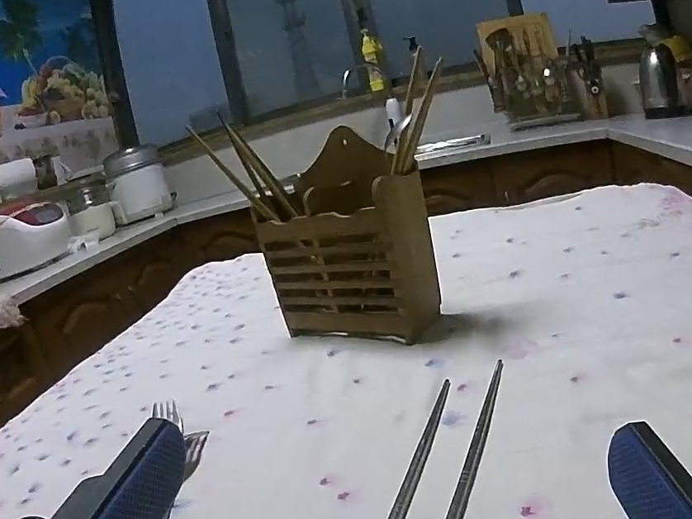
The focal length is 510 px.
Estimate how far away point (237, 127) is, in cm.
223.1
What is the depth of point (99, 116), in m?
2.160
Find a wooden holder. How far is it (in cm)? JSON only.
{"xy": [353, 265], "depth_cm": 42.7}
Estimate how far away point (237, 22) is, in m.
2.121
